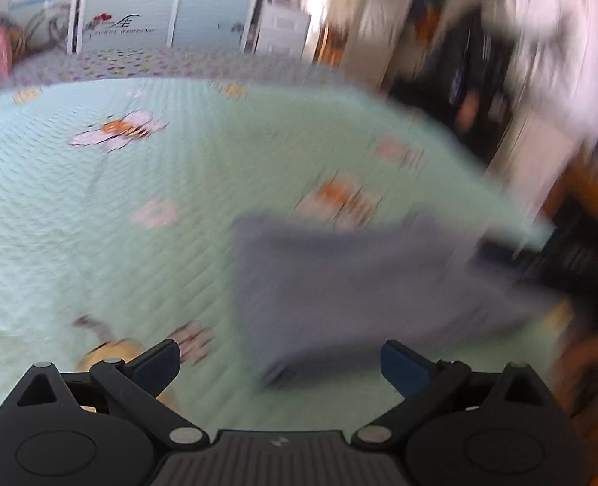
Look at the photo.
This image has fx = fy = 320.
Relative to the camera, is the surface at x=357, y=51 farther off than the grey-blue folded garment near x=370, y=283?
Yes
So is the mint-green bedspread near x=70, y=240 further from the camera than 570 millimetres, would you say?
No
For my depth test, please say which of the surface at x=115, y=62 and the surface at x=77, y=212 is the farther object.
surface at x=115, y=62
